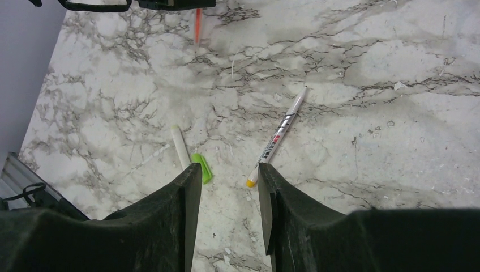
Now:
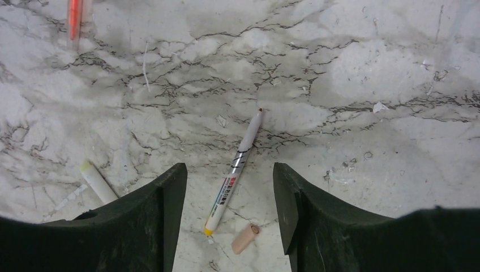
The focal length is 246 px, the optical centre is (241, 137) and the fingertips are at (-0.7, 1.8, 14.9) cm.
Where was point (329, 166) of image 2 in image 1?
[357, 133]
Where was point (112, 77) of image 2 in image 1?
[211, 69]
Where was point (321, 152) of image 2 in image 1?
[351, 120]
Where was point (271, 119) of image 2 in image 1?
[313, 95]
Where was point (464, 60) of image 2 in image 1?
[468, 49]
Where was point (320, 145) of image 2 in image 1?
[350, 115]
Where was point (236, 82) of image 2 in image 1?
[292, 70]
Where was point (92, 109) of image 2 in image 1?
[192, 90]
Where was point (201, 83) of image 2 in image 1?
[267, 71]
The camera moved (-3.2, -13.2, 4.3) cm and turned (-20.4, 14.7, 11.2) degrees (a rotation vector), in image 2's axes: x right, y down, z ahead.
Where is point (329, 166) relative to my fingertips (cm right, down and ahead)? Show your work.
Same point in image 1: (357, 133)
Lens distortion: small
With the camera's turn undone = (357, 133) rotated by (20.4, -14.7, -11.2) degrees = (281, 28)
Parallax in y = 28 - 166 = -138 px
Pixels from centre = 28 - 137 = -109 px
Depth = (focal length * move down - pixels from centre * move ahead) / parallax = (246 * (-13.2) - (-109) * 4.3) / (-138) = (-3247.2 - (-468.7)) / (-138) = -2778.5 / (-138) = 20.1 cm
Right of the camera = (x - centre x) * depth / focal length = (329 - 241) * 20.1 / 246 = 7.2 cm
Down from the camera = (y - centre y) * depth / focal length = (166 - 137) * 20.1 / 246 = 2.4 cm
From the fingertips = (right, down, depth) - fingertips = (7.2, 2.4, 20.1) - (-0.7, 1.8, 14.9) = (7.9, 0.6, 5.2) cm
If I closed now, would that point be between the fingertips? no
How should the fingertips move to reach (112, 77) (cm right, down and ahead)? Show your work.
Same point in image 1: (211, 69)
Lens distortion: small
With the camera's turn undone = (211, 69) rotated by (20.4, -14.7, -11.2) degrees = (103, -35)
Parallax in y = -35 - 77 = -112 px
Pixels from centre = -35 - 137 = -172 px
Depth = (focal length * move down - pixels from centre * move ahead) / parallax = (246 * (-13.2) - (-172) * 4.3) / (-112) = (-3247.2 - (-739.6)) / (-112) = -2507.6 / (-112) = 22.4 cm
Right of the camera ~ -11.9 cm
Down from the camera ~ -5.5 cm
From the fingertips = (right, down, depth) - fingertips = (-11.9, -5.5, 22.4) - (-0.7, 1.8, 14.9) = (-11.2, -7.3, 7.5) cm
If I closed now, would that point be between the fingertips? no
